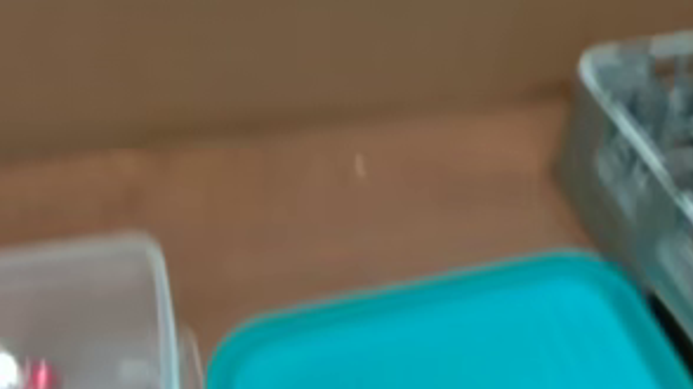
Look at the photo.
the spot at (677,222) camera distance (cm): 48
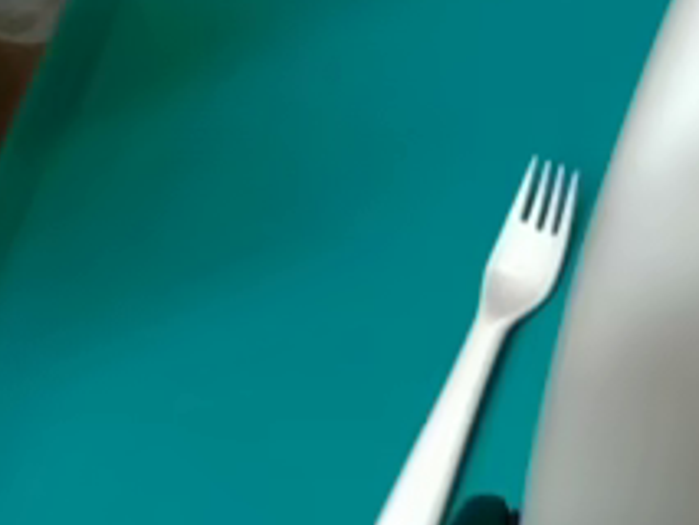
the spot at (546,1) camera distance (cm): 37
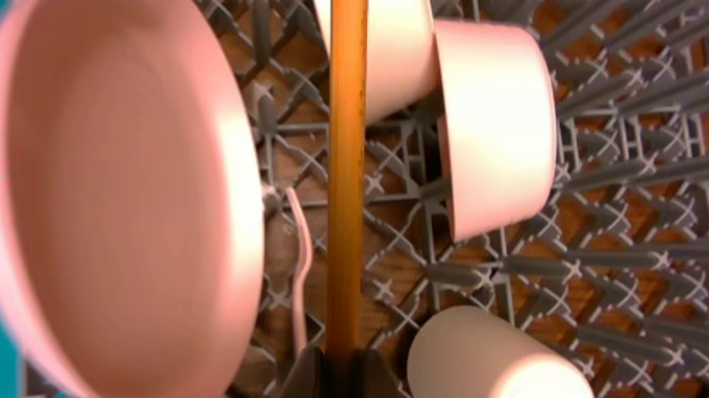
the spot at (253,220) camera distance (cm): 27
